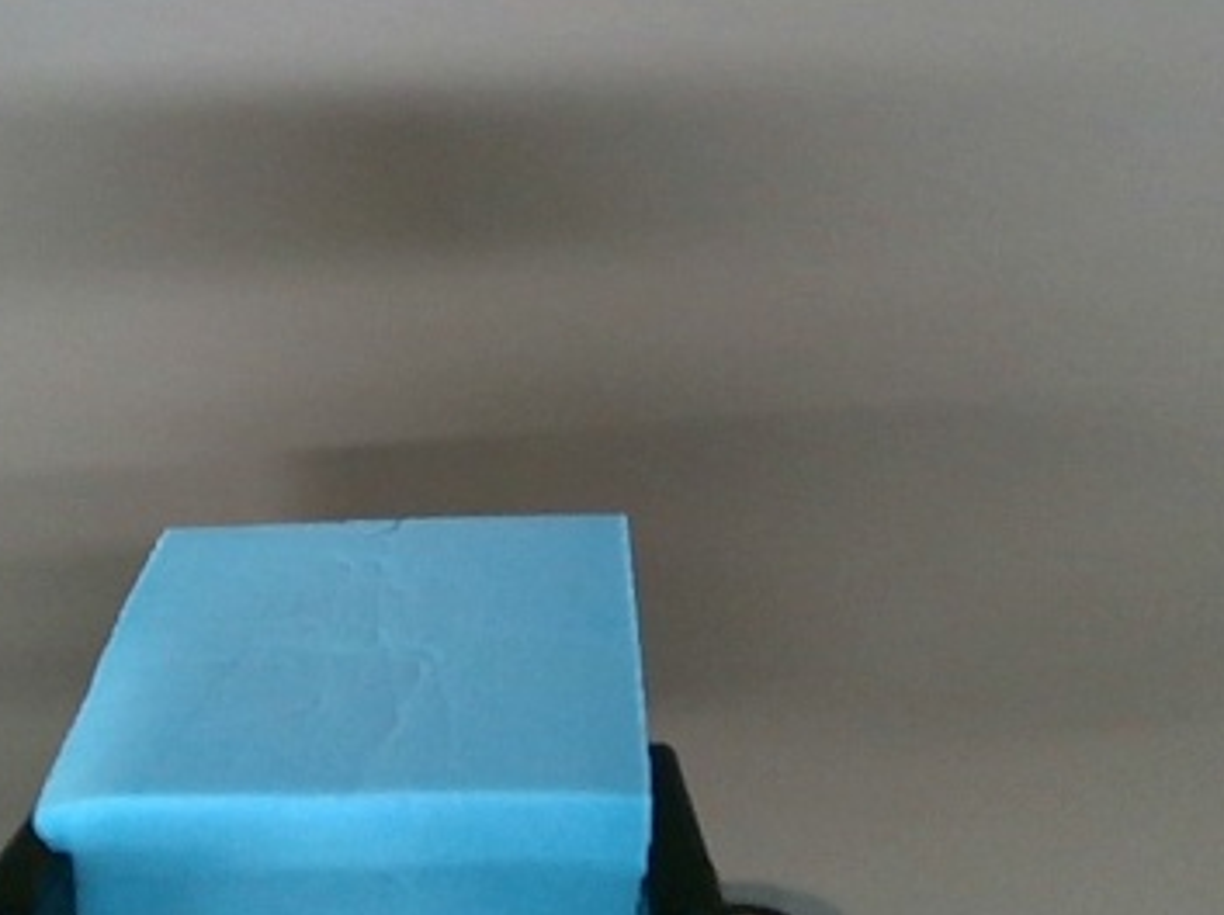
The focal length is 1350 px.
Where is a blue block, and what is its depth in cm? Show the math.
Position in the image: (345, 795)
Edge pixels: (36, 816), (646, 816)
Apparent span = 646 - 36 = 610 px
True span ≈ 6.1 cm
Depth = focal length × true span / apparent span = 1350 × 6.1 / 610 = 13.5 cm
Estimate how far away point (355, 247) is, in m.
0.234
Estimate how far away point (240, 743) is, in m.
0.141
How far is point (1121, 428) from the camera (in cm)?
25.9
